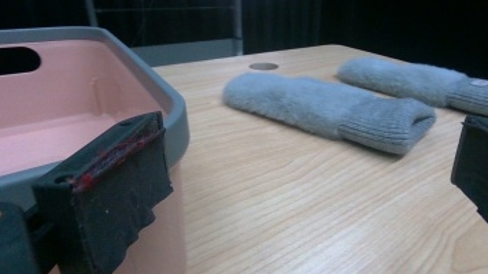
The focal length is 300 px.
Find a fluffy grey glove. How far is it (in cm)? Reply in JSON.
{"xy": [333, 110], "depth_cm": 28.1}
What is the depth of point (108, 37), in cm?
25.6
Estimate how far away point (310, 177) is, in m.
0.23
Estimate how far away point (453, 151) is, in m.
0.27
